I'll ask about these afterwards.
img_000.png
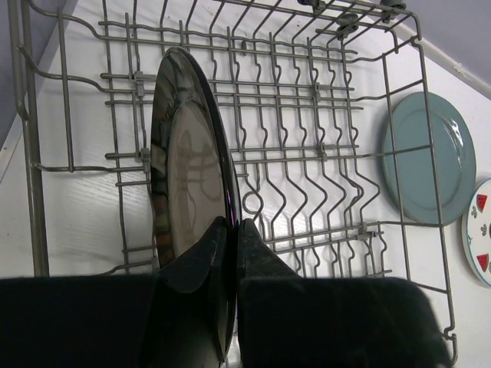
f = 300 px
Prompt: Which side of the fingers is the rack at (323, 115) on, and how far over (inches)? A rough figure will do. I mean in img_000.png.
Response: 4 in to the right

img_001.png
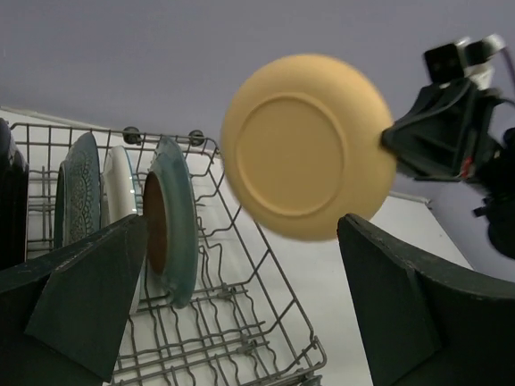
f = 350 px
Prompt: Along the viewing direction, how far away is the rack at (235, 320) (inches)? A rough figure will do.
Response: around 20 in

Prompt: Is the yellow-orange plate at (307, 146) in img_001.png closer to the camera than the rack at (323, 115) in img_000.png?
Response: yes

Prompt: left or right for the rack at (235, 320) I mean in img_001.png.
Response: left

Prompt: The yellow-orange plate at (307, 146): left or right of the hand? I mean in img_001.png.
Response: right

